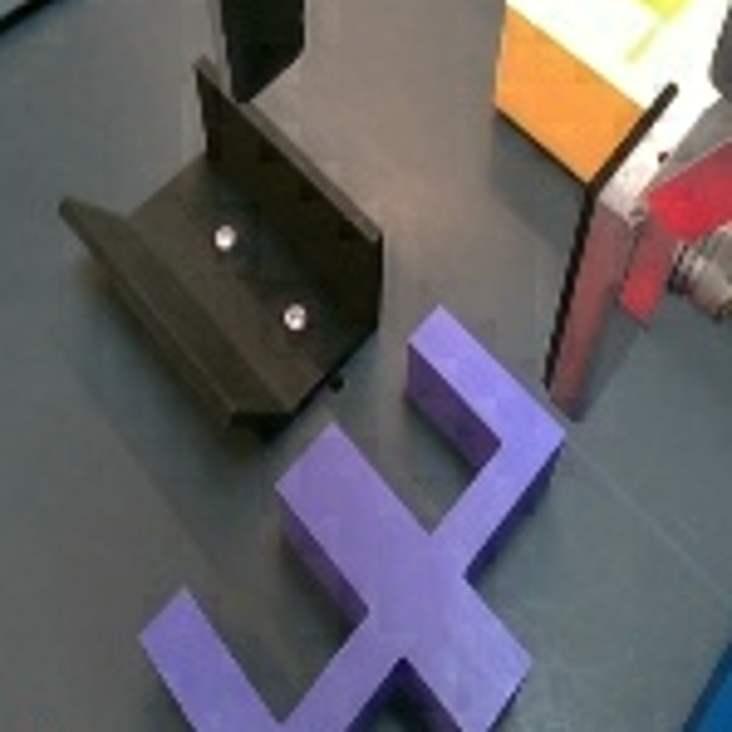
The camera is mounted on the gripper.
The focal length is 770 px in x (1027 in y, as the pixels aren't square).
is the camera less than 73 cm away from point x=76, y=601 Yes
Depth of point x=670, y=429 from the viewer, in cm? 33.5 cm
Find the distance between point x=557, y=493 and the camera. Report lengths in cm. 32.1 cm
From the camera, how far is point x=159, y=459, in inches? 12.9 in
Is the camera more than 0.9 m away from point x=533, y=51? No
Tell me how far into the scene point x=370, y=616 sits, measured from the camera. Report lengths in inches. 10.5 in
